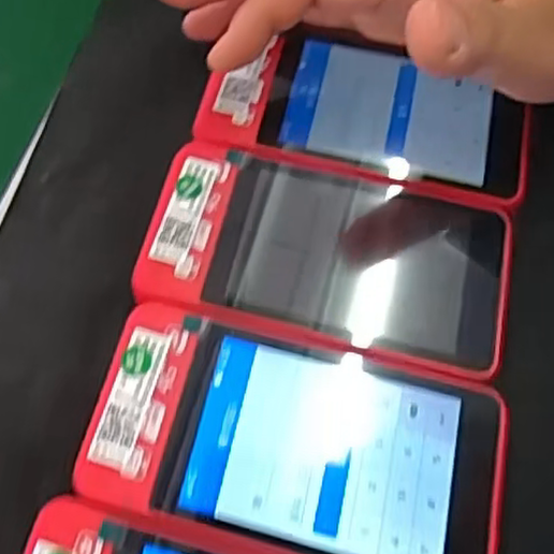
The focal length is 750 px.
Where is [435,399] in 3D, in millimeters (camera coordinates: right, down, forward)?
(47, 35, 237)

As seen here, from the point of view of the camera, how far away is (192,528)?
8.66 inches

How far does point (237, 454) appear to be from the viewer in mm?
230

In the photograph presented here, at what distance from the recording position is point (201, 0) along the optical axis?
27.1 centimetres

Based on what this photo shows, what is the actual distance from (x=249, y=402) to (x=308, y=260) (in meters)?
0.06

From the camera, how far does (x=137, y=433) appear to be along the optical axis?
0.23 m

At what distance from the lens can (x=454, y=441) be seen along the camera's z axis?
233 millimetres

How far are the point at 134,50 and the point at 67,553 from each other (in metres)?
0.19

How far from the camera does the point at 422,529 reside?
0.22 meters

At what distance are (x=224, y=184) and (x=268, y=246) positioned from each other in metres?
0.03

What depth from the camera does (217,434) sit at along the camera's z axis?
0.23 metres

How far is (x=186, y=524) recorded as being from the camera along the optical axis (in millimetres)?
220

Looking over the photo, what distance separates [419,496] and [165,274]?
0.329ft

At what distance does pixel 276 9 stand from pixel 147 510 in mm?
158

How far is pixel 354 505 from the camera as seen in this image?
0.23 metres

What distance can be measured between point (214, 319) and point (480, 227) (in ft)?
0.32

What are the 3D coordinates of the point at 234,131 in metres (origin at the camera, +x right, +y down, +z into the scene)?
(-0.016, -0.054, 0.269)

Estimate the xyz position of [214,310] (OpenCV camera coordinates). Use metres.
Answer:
(-0.021, 0.010, 0.243)
